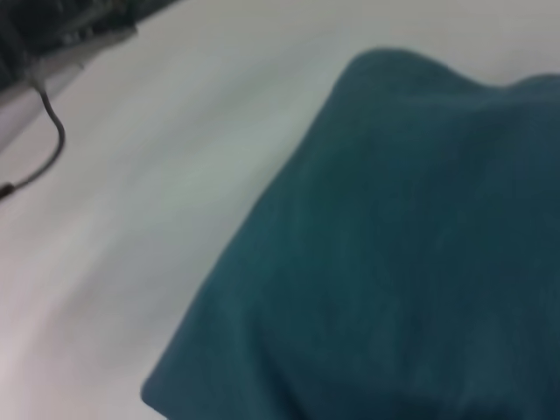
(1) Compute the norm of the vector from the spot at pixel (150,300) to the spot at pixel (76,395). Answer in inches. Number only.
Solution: 2.6
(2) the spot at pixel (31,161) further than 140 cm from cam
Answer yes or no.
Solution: no
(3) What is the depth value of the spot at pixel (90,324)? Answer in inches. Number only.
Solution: 13.6
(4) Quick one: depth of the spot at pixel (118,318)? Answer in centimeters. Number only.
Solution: 33.3
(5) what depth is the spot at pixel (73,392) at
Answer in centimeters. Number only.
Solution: 31.1
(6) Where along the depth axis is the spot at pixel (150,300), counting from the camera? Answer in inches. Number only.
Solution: 12.9
